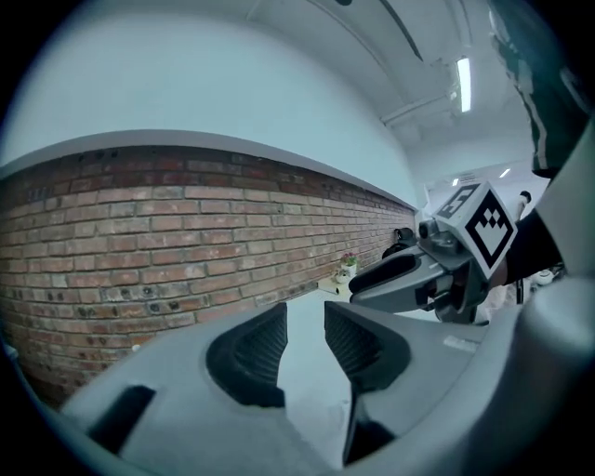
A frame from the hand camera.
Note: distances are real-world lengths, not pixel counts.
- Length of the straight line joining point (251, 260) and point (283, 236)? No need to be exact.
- around 7 inches
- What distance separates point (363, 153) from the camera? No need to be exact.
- around 39 inches
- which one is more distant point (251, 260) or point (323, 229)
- point (323, 229)
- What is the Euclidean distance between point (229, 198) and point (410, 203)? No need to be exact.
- around 104 inches
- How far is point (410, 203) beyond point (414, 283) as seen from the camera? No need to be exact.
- around 75 inches
